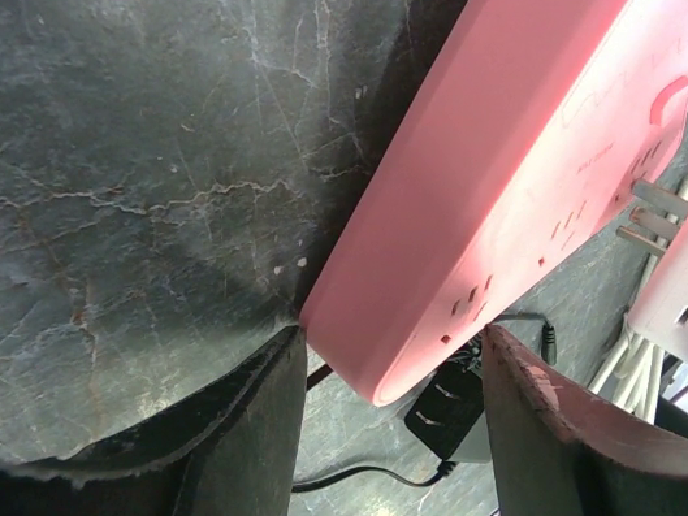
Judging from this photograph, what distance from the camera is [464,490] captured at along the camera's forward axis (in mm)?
335

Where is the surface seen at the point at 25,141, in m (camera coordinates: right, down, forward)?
(-0.050, -0.018, 0.093)

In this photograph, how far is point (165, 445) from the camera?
7.5cm

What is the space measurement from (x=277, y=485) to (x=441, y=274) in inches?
2.14

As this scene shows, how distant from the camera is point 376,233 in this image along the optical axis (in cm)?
13.0

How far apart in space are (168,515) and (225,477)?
19 millimetres

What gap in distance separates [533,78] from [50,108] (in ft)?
0.276

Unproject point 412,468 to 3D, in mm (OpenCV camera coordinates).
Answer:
(33, 100, 263)

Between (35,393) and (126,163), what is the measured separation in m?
0.051

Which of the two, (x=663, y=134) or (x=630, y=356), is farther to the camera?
(x=630, y=356)

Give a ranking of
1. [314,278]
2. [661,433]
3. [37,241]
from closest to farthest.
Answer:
[661,433]
[37,241]
[314,278]

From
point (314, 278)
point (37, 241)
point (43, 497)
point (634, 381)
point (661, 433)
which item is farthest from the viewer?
point (634, 381)

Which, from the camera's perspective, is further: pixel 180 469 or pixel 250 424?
pixel 250 424

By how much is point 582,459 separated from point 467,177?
0.214 ft

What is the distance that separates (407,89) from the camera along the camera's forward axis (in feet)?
0.461

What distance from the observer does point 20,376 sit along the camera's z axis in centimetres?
11.3

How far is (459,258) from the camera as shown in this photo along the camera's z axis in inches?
4.75

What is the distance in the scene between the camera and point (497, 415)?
117 millimetres

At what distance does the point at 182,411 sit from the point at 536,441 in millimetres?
55

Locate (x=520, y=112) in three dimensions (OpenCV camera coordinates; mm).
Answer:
(35, -28, 107)

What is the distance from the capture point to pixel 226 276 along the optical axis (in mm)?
133

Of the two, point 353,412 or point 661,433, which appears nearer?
point 661,433

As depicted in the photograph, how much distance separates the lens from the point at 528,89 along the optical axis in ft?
0.347
